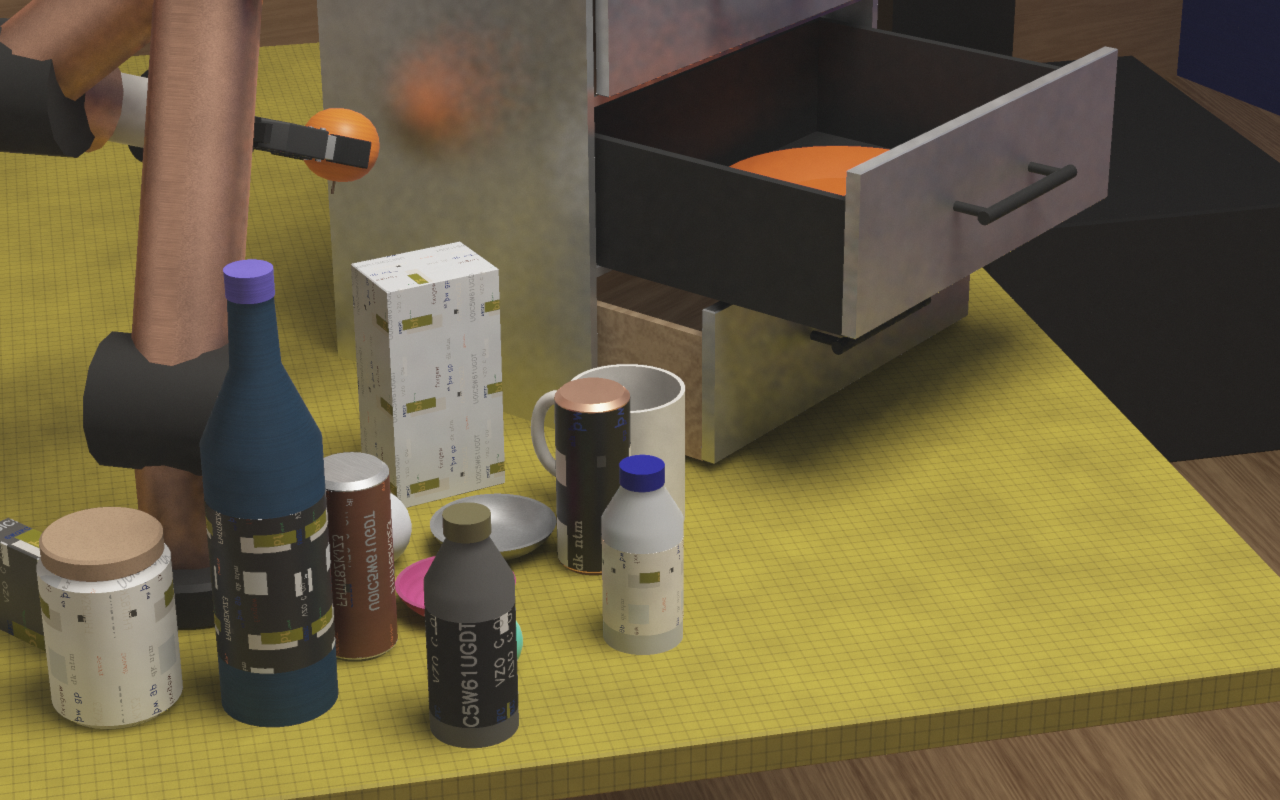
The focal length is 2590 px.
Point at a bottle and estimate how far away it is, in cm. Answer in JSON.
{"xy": [471, 634], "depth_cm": 160.2}
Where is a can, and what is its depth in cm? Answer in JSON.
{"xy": [588, 465], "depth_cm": 180.2}
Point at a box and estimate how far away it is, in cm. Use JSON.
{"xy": [430, 370], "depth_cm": 190.5}
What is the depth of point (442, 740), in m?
1.643
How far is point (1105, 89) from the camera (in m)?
2.066
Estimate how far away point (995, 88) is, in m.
2.138
